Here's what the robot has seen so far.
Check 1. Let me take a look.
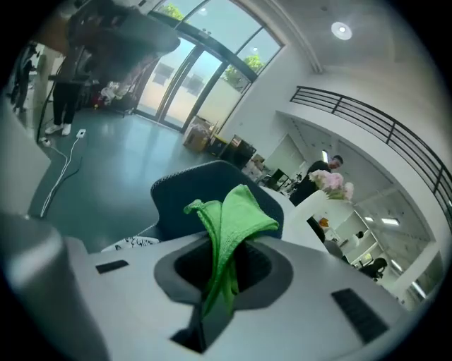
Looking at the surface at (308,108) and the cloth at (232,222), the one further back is the surface at (308,108).
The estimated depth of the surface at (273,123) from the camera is 3.19m.
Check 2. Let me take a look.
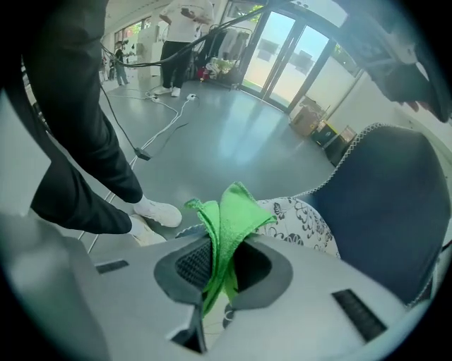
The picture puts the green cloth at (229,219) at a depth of 0.10m.
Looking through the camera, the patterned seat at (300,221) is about 0.18m away.
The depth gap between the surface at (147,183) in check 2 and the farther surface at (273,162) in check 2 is 0.48m.
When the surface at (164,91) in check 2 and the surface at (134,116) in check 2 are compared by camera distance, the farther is the surface at (164,91) in check 2.
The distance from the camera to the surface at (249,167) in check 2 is 0.94m.
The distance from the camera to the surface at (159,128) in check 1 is 2.17m.
